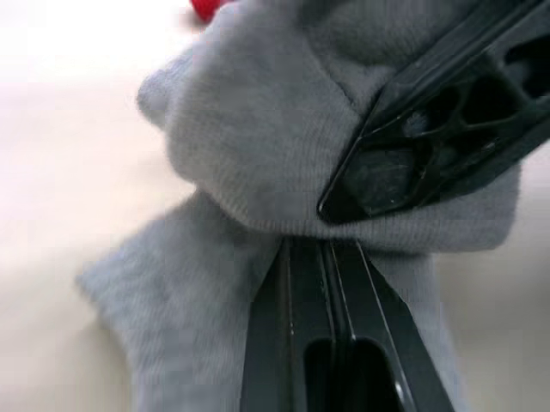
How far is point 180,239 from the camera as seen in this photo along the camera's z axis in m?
0.093

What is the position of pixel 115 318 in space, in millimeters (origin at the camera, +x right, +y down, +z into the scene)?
(-36, 26, 77)

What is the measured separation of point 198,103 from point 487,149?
58 millimetres

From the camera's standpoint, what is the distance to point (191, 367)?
72 millimetres

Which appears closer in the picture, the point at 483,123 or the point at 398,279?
the point at 483,123

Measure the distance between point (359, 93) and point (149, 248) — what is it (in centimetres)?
6.6

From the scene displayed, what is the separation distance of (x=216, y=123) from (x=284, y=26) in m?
0.026

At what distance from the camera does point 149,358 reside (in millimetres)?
72

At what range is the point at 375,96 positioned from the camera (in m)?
0.073

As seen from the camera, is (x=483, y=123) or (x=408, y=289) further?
(x=408, y=289)

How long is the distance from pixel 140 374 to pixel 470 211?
0.083 m

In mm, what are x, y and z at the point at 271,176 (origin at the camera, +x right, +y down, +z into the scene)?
(-1, -6, 73)

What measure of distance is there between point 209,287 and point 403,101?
0.199 ft

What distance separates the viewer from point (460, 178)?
0.067m

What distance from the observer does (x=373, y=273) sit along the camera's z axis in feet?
0.229

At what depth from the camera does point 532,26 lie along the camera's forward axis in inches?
2.25

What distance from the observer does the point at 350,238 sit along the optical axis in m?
0.079

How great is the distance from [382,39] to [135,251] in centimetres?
7.9

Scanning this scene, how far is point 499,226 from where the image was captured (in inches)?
3.25

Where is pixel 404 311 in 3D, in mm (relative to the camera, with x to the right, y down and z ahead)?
(24, 20, 63)
